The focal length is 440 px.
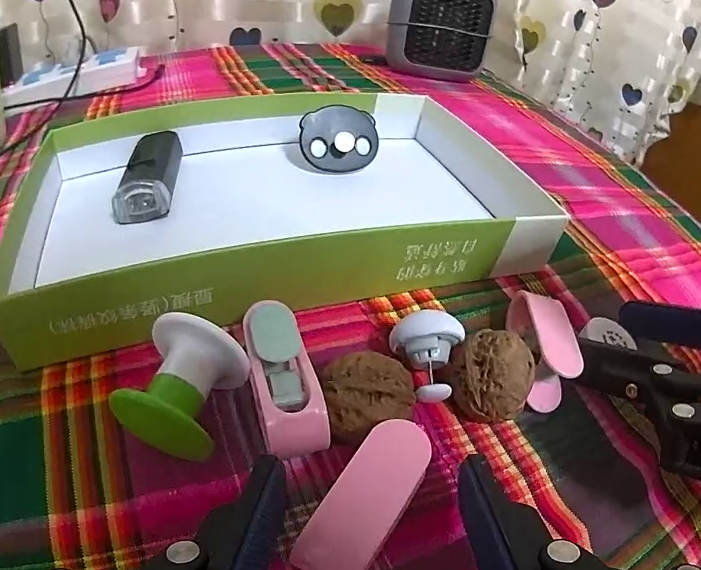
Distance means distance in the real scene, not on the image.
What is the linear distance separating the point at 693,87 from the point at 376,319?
1032mm

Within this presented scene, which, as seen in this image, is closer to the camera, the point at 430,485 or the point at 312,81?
the point at 430,485

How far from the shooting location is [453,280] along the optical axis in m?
0.191

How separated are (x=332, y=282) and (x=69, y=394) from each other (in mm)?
104

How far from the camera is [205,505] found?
4.31 inches

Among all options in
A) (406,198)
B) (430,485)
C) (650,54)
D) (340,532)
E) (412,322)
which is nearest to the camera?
(340,532)

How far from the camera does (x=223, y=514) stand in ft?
0.270

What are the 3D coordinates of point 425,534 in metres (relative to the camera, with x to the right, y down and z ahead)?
(0.021, 0.070, 0.111)

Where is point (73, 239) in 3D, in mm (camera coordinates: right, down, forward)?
(-133, -26, 184)

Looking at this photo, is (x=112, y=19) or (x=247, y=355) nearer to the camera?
(x=247, y=355)

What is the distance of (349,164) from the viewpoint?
24.7 centimetres

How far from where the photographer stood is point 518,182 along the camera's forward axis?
0.710 feet

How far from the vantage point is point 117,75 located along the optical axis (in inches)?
13.86

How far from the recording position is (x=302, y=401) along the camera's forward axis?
11.9cm

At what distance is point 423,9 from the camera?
0.400m

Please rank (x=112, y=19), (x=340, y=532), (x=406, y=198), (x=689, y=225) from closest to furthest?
(x=340, y=532) → (x=406, y=198) → (x=689, y=225) → (x=112, y=19)

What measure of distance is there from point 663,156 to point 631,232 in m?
0.830

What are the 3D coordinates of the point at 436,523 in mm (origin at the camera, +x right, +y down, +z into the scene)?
(25, 69, 114)

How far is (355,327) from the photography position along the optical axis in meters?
0.167

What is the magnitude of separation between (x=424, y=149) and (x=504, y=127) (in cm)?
13.2

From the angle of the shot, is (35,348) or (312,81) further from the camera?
(312,81)

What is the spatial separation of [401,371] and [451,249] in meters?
0.066

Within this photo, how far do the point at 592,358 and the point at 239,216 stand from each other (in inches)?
6.59
